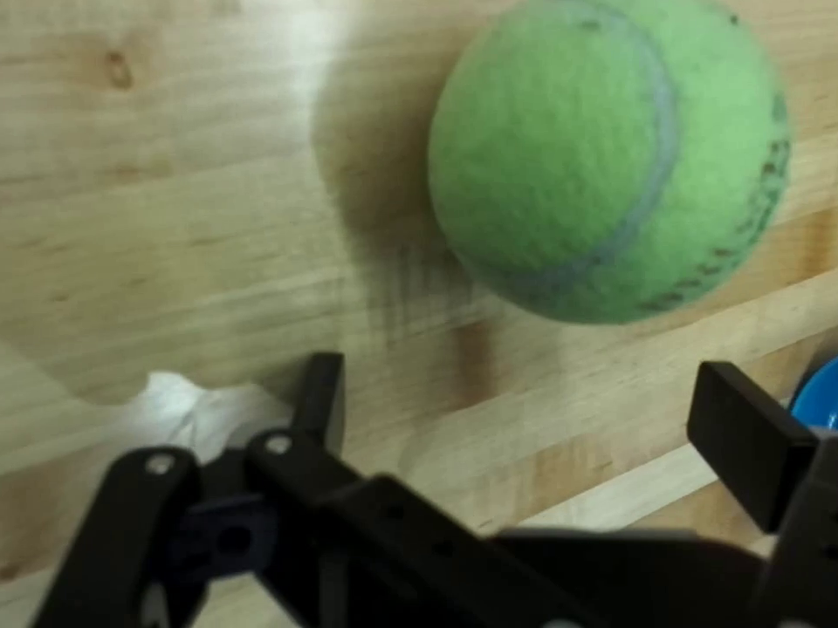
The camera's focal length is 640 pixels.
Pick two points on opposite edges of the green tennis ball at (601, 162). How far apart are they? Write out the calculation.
Real size: about 5.9 cm
Edge pixels: (428, 162), (790, 162)
Size in the image = 790 - 428 = 362 px
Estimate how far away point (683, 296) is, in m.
0.108
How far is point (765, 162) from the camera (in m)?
0.096
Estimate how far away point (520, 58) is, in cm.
9.8
